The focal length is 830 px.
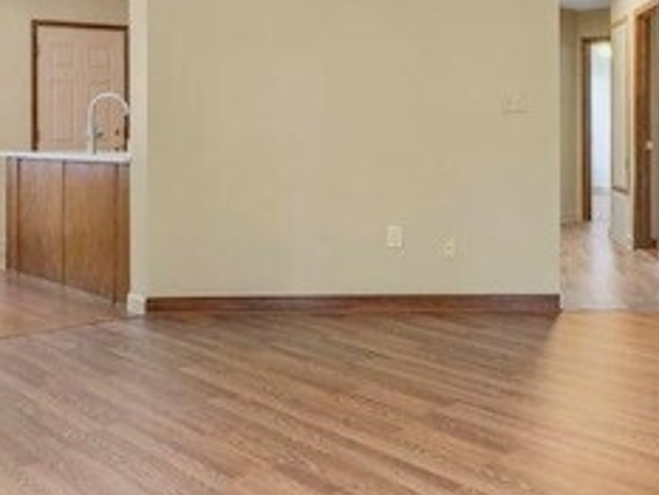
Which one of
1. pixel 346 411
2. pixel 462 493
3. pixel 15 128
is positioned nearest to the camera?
pixel 462 493

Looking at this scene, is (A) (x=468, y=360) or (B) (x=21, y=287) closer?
(A) (x=468, y=360)

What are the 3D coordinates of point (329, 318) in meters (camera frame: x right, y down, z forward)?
(0.03, 0.39, 5.01)

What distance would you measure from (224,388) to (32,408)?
2.43ft

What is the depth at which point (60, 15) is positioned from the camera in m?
8.36

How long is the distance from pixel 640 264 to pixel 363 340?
3036 millimetres

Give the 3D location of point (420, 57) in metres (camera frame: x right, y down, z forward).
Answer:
(0.56, -1.16, 4.91)

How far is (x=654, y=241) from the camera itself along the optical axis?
6.97m

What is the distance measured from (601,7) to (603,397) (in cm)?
640

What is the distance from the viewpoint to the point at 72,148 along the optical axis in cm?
860

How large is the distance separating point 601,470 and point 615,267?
3.89 meters

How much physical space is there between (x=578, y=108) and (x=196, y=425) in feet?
22.2

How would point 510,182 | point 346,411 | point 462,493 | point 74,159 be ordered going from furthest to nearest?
point 74,159 → point 510,182 → point 346,411 → point 462,493

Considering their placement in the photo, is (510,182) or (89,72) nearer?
(510,182)

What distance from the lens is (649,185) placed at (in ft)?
22.9

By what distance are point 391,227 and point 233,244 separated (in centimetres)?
97

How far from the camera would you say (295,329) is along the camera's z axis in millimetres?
4757

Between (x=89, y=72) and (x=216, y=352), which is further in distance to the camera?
(x=89, y=72)

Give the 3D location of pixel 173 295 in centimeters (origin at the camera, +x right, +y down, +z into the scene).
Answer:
(-90, 26, 529)

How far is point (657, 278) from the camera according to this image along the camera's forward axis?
19.1 feet

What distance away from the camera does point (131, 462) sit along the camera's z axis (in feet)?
9.91

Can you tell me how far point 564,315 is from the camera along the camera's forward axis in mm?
4863

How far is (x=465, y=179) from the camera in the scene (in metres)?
4.97
